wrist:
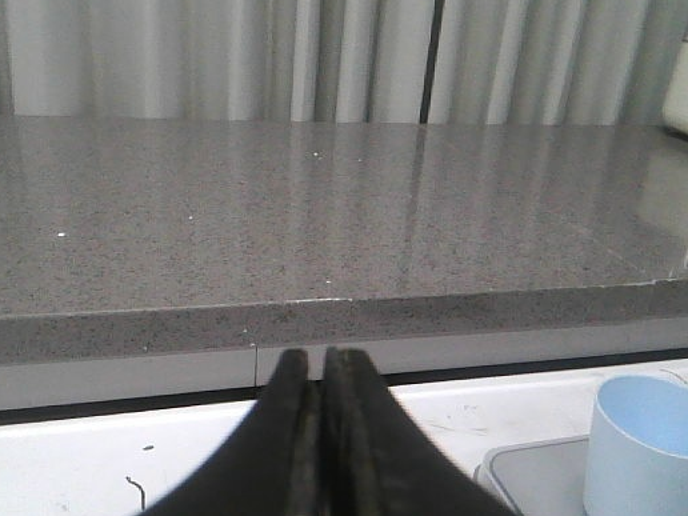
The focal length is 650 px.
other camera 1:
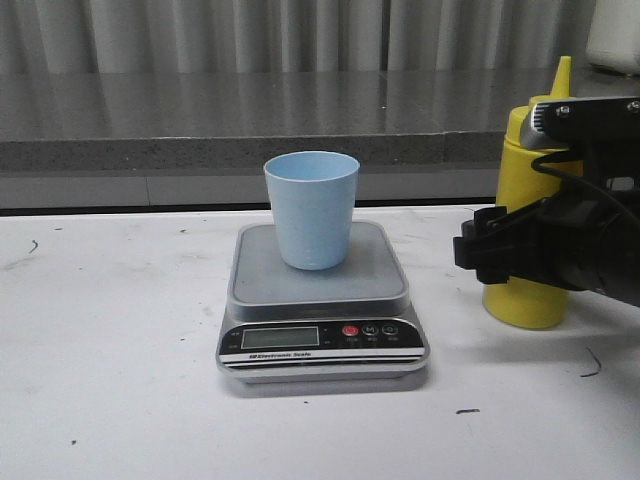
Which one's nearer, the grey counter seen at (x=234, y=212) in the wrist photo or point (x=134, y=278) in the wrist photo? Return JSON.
{"answer": "point (x=134, y=278) in the wrist photo"}

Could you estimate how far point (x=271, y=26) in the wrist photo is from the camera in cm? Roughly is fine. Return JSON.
{"answer_cm": 110}

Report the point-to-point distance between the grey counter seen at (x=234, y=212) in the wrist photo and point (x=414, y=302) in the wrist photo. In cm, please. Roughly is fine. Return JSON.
{"answer_cm": 25}

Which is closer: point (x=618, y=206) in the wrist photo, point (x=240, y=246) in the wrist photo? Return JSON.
{"answer": "point (x=240, y=246) in the wrist photo"}

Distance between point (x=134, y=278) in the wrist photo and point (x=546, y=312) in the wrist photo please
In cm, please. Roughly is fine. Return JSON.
{"answer_cm": 37}

